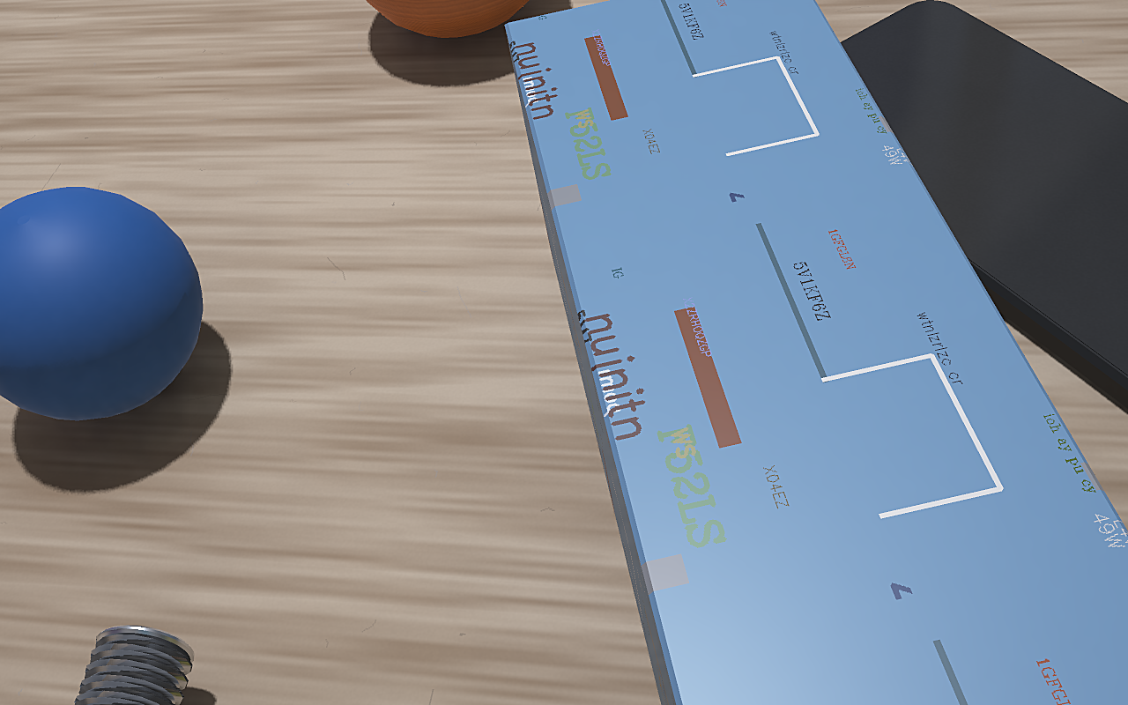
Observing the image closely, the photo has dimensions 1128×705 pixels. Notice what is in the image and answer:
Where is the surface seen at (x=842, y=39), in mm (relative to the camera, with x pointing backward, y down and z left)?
(-351, -96, -86)

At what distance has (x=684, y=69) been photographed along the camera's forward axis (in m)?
0.233

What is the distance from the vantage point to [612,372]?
0.607 feet

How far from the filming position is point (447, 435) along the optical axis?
27.4cm

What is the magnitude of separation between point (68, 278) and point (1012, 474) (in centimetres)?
19.8

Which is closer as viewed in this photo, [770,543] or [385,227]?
[770,543]

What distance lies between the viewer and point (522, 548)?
0.251m

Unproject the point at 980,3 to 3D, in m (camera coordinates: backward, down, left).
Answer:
(-0.353, -0.108, -0.129)

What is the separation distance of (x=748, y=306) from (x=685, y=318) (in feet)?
0.035

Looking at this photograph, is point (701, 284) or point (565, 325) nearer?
point (701, 284)

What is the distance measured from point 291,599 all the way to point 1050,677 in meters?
0.162

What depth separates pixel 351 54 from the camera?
38.2 cm

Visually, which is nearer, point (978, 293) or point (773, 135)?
point (978, 293)

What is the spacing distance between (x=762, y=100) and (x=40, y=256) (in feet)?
0.525

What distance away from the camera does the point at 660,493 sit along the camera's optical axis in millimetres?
169

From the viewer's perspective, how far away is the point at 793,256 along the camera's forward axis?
0.196 meters

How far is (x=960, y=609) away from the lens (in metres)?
0.151
